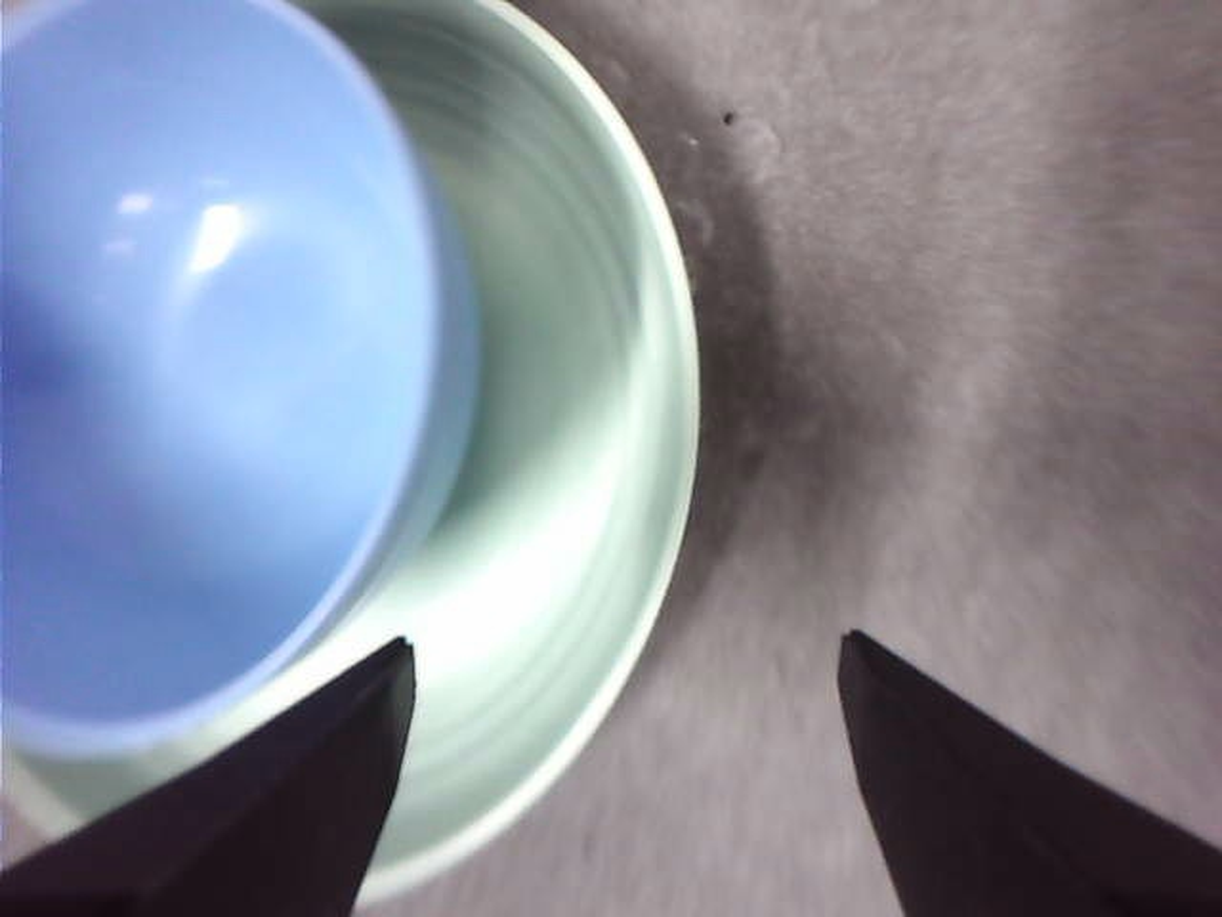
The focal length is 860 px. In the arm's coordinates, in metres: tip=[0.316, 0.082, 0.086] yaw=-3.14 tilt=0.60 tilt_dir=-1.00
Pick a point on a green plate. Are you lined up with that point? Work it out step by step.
Green plate: at (527, 602)
Spot straight below the gripper: (728, 633)
Gap right in the image ≈ -0.044 m
Gap up in the image ≈ 0.005 m
Image right, in the arm's axes = (cos(yaw), sin(yaw)) = (cos(-3.14), sin(-3.14)) = (-1.000, -0.002)
Image up, in the arm's axes = (-sin(yaw), cos(yaw)) = (0.002, -1.000)
Move = gap right × image right + gap up × image up = -0.044 × (-1.000, -0.002) + 0.005 × (0.002, -1.000) = (0.044, -0.005) m
New position = tip + move = (0.316, 0.082) + (0.044, -0.005) = (0.360, 0.077) m
Length of the move = √(0.044² + (-0.005)²) = 0.044 m
Lined up (within 0.02 m)? 0.044 ≥ 0.02, so no
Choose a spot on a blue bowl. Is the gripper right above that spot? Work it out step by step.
Blue bowl: at (239, 310)
Spot straight below the gripper: (728, 633)
Gap right in the image ≈ -0.116 m
Gap up in the image ≈ 0.074 m
Image right, in the arm's axes = (cos(yaw), sin(yaw)) = (cos(-3.14), sin(-3.14)) = (-1.000, -0.002)
Image up, in the arm's axes = (-sin(yaw), cos(yaw)) = (0.002, -1.000)
Move = gap right × image right + gap up × image up = -0.116 × (-1.000, -0.002) + 0.074 × (0.002, -1.000) = (0.116, -0.074) m
New position = tip + move = (0.316, 0.082) + (0.116, -0.074) = (0.432, 0.008) m
Length of the move = √(0.116² + (-0.074)²) = 0.138 m
Lined up (within 0.02 m)? 0.138 ≥ 0.02, so no
